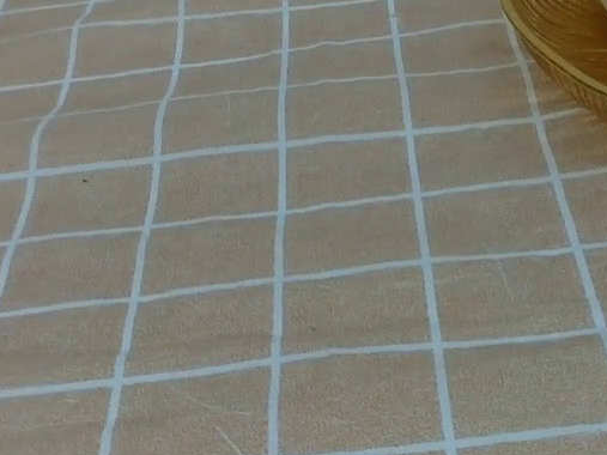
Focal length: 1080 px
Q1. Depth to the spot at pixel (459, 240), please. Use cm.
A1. The camera is 35.2 centimetres from the spot at pixel (459, 240).

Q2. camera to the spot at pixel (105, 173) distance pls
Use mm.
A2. It's roughly 415 millimetres from the lens.

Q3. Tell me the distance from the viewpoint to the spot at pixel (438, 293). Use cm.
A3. It's 33.2 centimetres away.

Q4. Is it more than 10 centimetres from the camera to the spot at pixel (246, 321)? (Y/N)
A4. Y.

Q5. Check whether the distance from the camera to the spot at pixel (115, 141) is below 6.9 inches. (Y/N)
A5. N.

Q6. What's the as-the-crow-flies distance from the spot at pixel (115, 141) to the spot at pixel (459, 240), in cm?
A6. Estimated: 15.2 centimetres.

